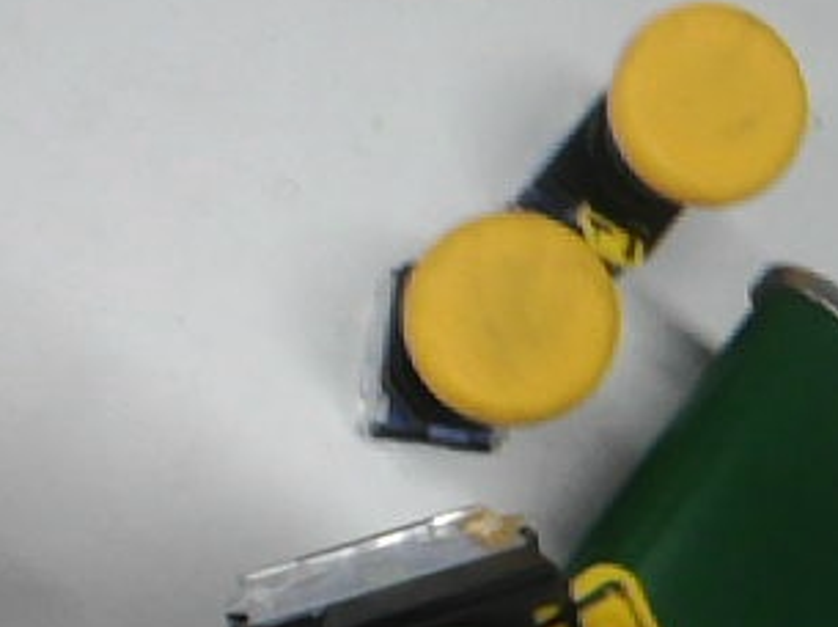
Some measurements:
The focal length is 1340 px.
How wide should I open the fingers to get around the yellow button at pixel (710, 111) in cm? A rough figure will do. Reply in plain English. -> Best guess: 4cm.
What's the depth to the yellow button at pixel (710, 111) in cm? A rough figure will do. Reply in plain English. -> I'd estimate 24cm.
